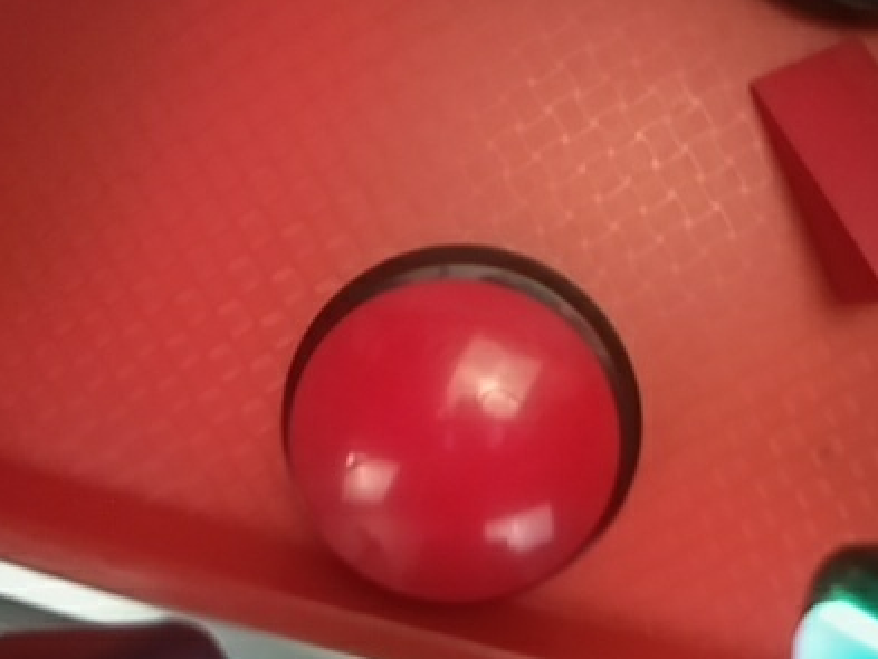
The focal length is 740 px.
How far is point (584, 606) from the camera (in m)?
0.189
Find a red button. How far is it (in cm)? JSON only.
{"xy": [454, 432], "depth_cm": 14.6}
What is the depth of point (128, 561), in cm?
17.3
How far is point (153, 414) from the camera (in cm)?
18.1
